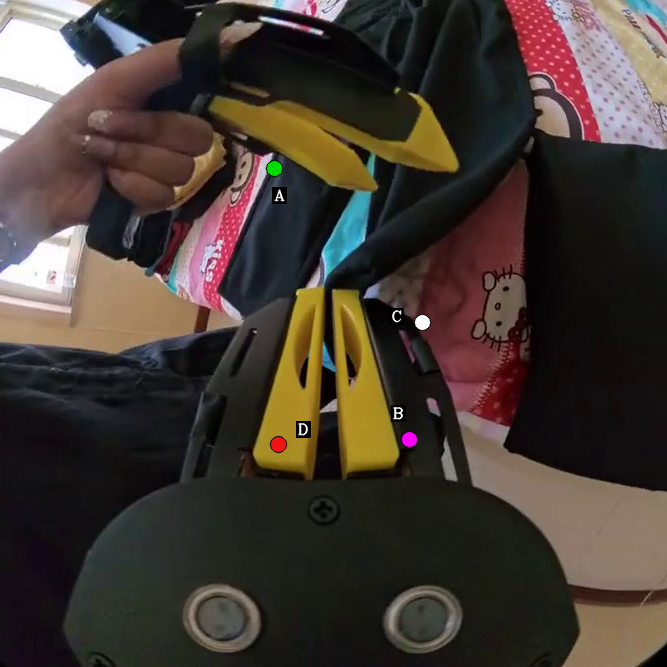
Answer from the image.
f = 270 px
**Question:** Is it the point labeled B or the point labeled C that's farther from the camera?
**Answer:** the point labeled C

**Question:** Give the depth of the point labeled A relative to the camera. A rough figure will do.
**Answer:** around 42 centimetres

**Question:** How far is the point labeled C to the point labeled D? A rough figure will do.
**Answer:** around 26 centimetres

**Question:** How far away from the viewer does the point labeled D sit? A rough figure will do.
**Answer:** around 7 centimetres

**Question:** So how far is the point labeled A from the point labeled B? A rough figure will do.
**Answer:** around 49 centimetres

